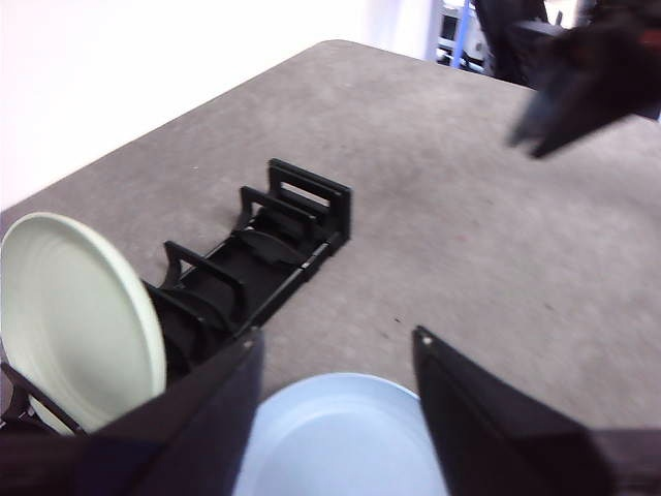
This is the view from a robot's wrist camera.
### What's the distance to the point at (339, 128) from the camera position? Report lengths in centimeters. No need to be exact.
79 cm or so.

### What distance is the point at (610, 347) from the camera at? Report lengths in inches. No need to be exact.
19 in or so.

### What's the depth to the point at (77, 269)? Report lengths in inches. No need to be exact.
About 15 in from the camera.

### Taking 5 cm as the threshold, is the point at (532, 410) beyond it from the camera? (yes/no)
yes

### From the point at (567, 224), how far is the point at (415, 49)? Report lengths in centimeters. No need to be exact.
Best guess: 109 cm.

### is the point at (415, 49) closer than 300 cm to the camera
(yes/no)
yes

